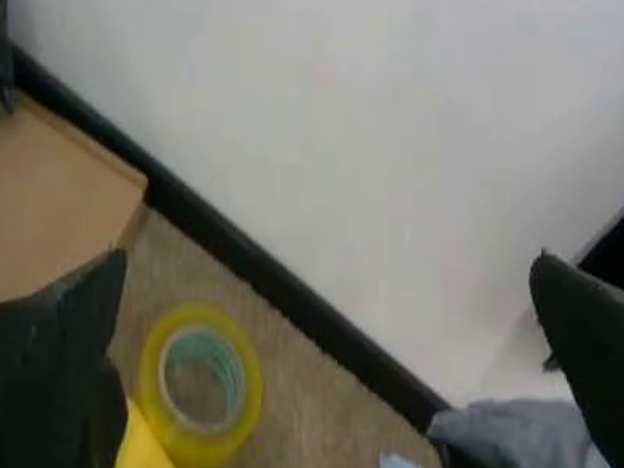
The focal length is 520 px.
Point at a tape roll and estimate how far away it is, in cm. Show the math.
Location: (196, 333)
Edge pixels: (146, 420), (253, 352)
Size in pixels = sqrt((253 - 146)^2 + (420 - 352)^2) = 127 px
Physical size ≈ 11.8 cm
Distance from the camera = focal length * physical size / size in pixels = 520 * 11.8 / 127 = 48.3 cm
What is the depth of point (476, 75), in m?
0.401
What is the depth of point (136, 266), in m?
0.562
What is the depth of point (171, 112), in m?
0.528
